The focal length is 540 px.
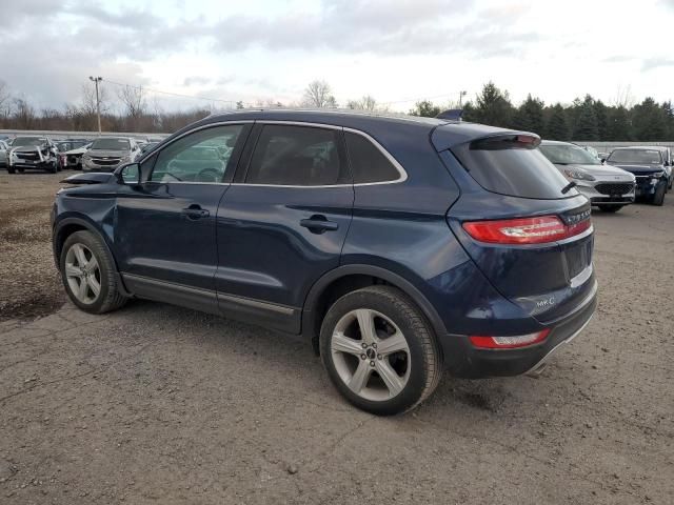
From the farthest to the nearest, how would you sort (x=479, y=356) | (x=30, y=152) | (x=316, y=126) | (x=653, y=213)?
(x=30, y=152)
(x=653, y=213)
(x=316, y=126)
(x=479, y=356)

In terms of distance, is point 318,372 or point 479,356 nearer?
point 479,356

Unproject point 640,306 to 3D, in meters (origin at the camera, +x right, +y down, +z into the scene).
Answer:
(3.01, 0.54, 5.35)

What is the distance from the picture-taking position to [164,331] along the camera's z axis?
4.39m

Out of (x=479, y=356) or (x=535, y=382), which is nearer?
(x=479, y=356)

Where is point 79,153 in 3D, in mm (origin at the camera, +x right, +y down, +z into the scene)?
(-12824, -4956, 26859)

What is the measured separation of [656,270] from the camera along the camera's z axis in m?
6.93

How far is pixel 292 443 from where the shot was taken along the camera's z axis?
9.46ft

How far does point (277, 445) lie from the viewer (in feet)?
9.38

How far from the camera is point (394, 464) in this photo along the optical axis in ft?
8.96

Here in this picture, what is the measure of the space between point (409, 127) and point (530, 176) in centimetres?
75

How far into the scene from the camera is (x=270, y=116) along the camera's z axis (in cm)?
370

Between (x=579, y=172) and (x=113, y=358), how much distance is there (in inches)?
457

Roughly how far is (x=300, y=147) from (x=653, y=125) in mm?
61078

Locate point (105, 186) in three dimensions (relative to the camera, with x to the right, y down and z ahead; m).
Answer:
(-1.93, -0.55, 4.50)

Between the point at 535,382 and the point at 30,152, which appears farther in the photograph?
the point at 30,152

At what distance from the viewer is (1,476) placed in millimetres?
2531

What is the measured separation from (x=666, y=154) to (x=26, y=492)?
1960 cm

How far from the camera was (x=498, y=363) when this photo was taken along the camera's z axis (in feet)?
9.29

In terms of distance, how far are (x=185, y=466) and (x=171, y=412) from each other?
21.6 inches

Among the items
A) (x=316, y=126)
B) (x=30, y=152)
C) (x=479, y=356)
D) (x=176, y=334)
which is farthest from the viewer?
(x=30, y=152)

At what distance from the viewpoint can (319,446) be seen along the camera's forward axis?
9.40 feet

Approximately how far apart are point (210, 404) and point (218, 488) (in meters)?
0.80
